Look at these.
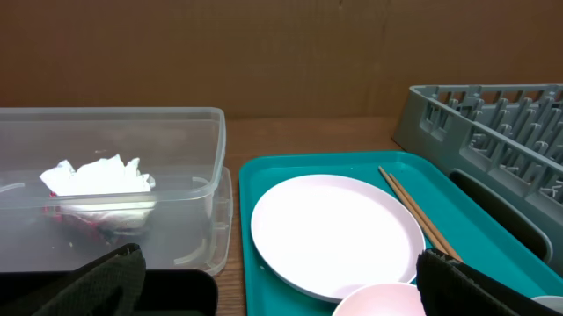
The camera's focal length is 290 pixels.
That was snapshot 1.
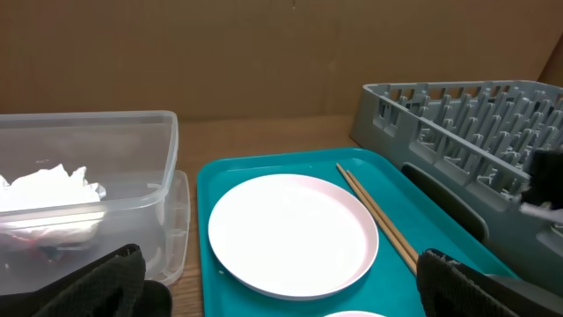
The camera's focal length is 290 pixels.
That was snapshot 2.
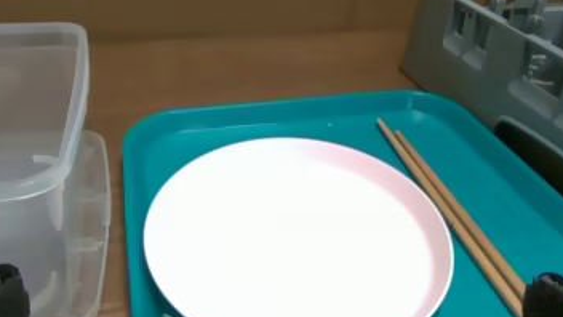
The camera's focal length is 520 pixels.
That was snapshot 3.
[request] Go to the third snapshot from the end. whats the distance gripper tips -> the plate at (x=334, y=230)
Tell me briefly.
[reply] 24.8 cm away.
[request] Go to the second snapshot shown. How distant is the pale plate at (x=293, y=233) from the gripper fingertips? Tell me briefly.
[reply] I estimate 24.1 cm.
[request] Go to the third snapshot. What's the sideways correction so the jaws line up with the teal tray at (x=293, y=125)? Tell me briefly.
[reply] Something like 1.3 cm to the right.
